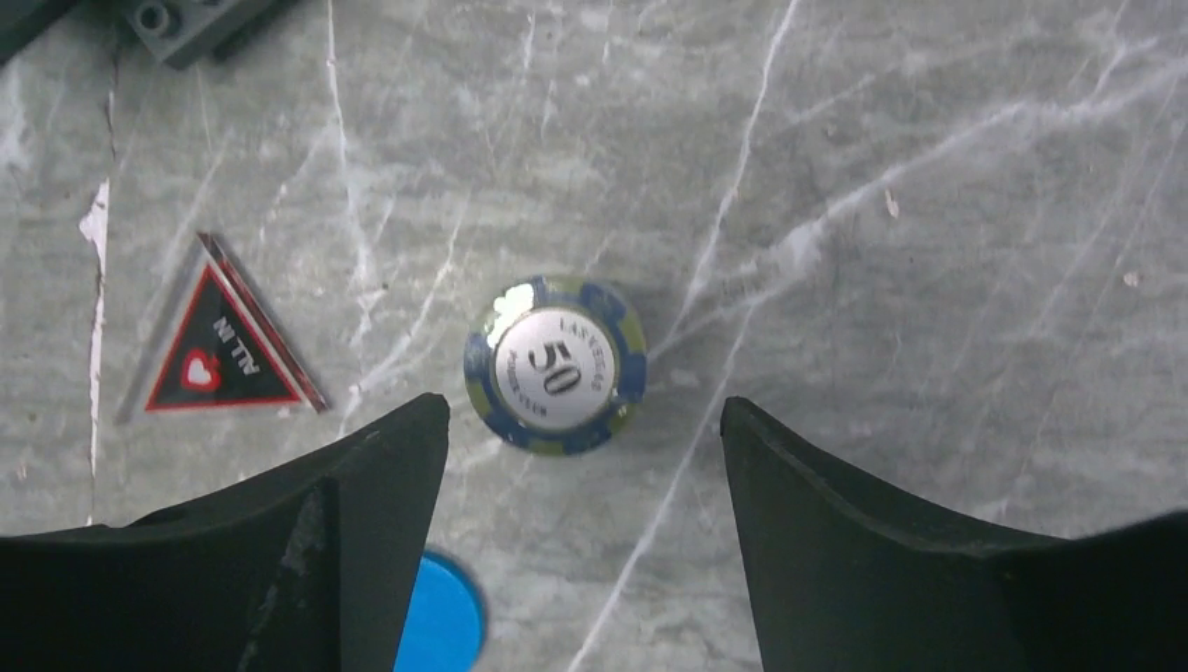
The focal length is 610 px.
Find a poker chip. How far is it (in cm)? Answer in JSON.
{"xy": [555, 360], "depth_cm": 13.1}
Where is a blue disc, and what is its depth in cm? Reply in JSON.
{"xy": [443, 623], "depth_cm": 19.9}
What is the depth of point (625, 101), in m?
0.19
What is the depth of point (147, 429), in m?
0.21
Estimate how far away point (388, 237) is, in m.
0.20
